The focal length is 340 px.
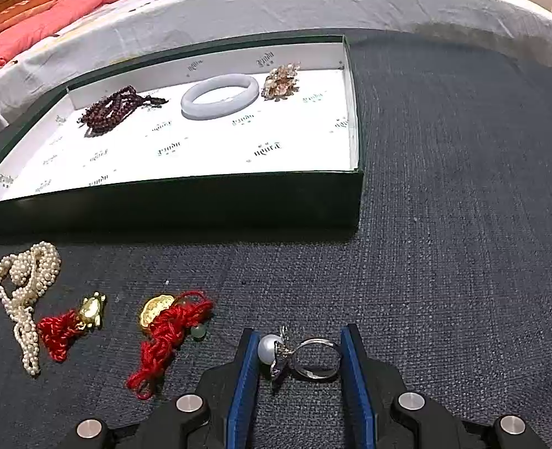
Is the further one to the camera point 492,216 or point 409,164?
point 409,164

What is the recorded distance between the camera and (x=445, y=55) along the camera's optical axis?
35.7 cm

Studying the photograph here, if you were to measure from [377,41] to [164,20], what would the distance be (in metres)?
0.368

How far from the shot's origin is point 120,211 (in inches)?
6.88

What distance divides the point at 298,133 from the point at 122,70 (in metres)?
0.238

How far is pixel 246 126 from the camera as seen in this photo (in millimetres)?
245

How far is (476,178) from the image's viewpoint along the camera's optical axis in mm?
182

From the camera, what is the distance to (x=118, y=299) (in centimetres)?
15.7

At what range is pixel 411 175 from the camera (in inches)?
7.43

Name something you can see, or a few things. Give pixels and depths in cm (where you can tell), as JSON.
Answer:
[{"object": "white pearl", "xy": [308, 356], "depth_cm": 12.5}, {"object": "desk", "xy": [489, 226], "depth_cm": 15.5}, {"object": "pale bangle", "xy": [218, 96]}]

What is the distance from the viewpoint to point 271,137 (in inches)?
8.99

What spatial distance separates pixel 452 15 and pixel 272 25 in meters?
0.280

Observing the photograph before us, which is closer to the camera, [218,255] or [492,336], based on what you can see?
[492,336]

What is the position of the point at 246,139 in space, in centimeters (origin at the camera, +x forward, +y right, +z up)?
(23.1, -2.1, 5.9)

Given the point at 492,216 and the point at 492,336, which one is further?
the point at 492,216

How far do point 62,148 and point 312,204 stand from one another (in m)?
0.279

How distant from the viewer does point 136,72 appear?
32.5cm

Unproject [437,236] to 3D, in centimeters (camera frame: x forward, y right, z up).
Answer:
(15.6, 8.0, -0.5)
